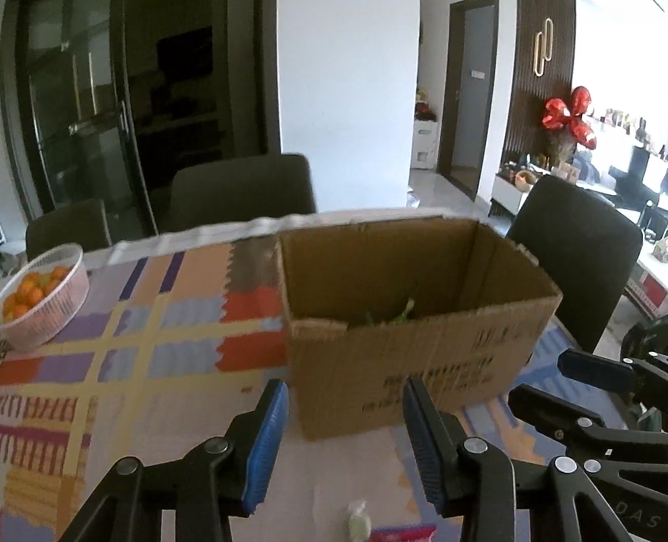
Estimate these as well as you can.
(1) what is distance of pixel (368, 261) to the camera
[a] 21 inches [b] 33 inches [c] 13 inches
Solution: c
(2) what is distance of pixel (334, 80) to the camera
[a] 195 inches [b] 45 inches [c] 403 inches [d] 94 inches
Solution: b
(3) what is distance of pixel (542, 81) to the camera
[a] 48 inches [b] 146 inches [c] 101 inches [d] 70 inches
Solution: d
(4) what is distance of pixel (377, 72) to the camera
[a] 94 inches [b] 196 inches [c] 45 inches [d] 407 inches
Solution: c
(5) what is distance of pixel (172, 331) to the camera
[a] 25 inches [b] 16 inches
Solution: b
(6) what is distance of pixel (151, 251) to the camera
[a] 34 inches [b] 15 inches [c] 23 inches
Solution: c
